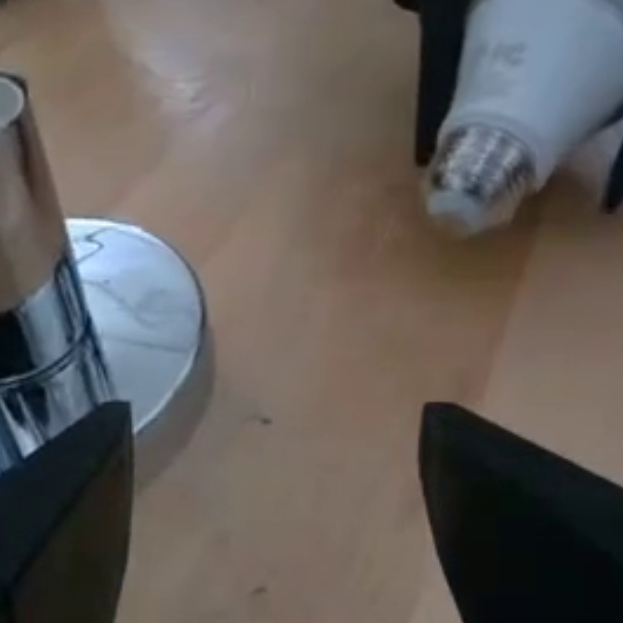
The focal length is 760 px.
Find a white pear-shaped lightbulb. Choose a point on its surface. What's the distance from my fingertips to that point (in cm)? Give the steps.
Where the fingertips would meet: pixel (274, 438), depth ≈ 11.0 cm
White pear-shaped lightbulb: pixel (570, 15), depth ≈ 19.8 cm
Ahead = object depth - fingertip depth = 19.8 - 11.0 = 8.8 cm
Right of the fingertips ≈ 8.6 cm
Down from the fingertips ≈ -9.5 cm
Distance = √(ahead² + right² + down²) = √(8.8² + 8.6² + (-9.5)²) = 15.5 cm
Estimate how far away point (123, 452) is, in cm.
9.4
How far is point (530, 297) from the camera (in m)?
0.204
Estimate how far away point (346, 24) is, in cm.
35.2
